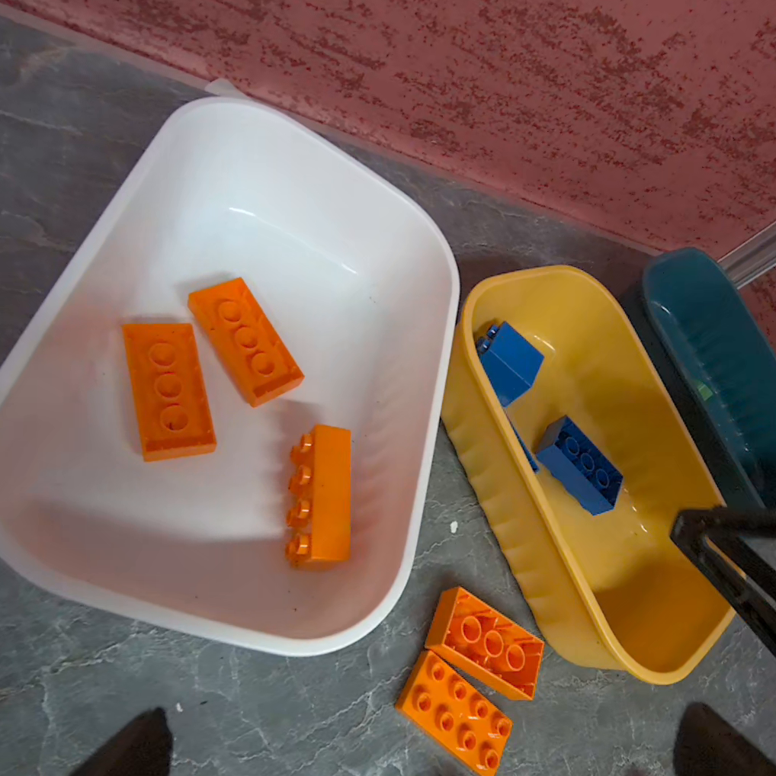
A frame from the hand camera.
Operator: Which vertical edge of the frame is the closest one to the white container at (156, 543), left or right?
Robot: Left.
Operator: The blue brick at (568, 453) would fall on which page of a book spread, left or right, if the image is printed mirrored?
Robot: Left.
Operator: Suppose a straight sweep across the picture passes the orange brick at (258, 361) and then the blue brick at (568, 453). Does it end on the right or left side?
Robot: Right.
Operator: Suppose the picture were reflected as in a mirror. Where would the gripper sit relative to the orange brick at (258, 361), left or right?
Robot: Left.
